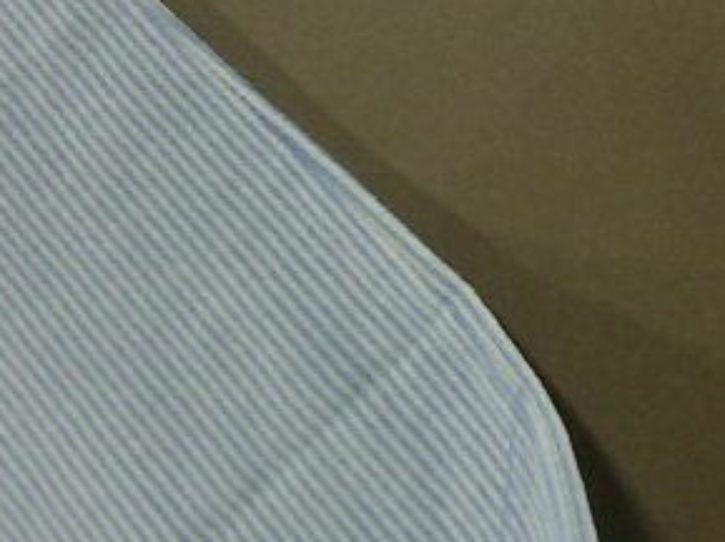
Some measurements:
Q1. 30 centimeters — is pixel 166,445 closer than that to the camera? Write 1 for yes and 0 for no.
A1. 1

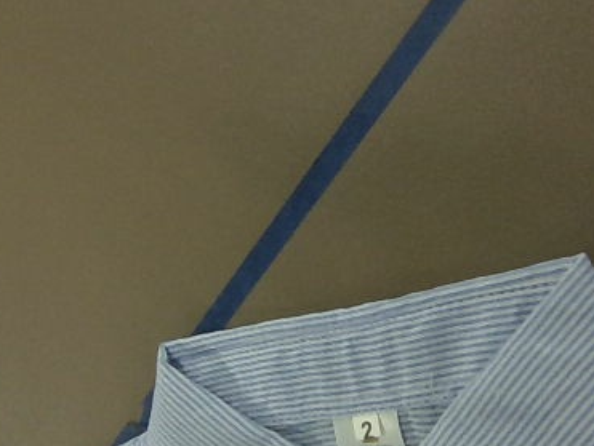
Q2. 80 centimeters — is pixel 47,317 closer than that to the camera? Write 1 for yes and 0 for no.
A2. 1

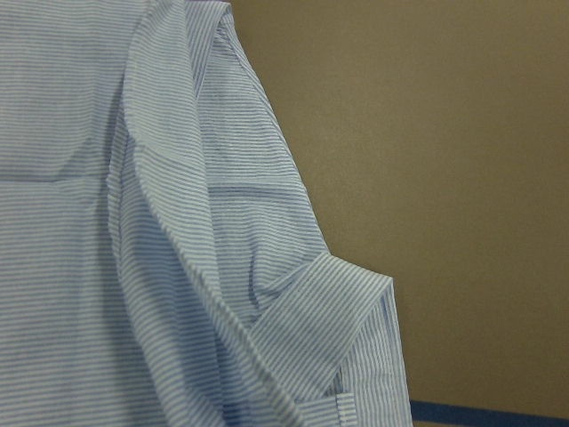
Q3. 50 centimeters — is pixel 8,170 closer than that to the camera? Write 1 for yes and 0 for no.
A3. 1

